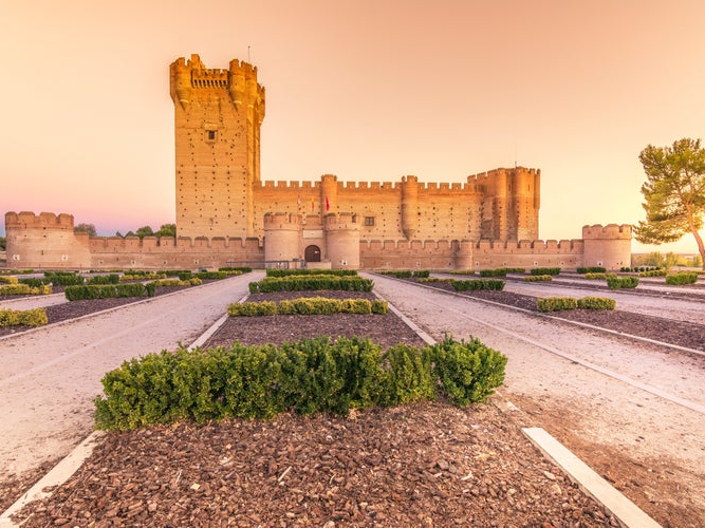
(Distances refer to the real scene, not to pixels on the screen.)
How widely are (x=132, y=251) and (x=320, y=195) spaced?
17808 mm

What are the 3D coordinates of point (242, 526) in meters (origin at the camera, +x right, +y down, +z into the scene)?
(-0.50, 1.21, 1.70)

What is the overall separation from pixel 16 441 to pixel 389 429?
268cm

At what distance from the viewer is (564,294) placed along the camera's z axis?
11977 millimetres

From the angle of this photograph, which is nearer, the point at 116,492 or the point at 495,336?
the point at 116,492

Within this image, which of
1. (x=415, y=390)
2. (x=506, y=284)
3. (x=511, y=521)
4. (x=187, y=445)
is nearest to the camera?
(x=511, y=521)

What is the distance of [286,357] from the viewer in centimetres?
310

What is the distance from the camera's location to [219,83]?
34.4 meters

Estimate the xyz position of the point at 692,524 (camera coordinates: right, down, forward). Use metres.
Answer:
(1.63, 1.25, 1.75)

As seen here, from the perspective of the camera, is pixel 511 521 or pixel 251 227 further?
pixel 251 227

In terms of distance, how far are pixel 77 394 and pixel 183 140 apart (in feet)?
118

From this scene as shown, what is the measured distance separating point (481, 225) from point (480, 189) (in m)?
4.01

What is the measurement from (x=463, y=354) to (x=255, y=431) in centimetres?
180

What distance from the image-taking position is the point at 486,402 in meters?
3.19

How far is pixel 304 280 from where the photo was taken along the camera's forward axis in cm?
1211

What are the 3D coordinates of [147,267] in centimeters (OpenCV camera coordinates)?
(-1677, 31, 3024)

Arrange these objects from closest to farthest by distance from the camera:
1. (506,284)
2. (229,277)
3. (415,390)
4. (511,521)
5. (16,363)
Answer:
(511,521)
(415,390)
(16,363)
(506,284)
(229,277)

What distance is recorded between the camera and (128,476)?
2.11 metres

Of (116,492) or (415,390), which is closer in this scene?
(116,492)

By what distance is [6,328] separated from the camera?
656 cm

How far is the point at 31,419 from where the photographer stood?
303cm

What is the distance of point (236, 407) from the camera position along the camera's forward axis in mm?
2827

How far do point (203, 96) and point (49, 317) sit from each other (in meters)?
32.7
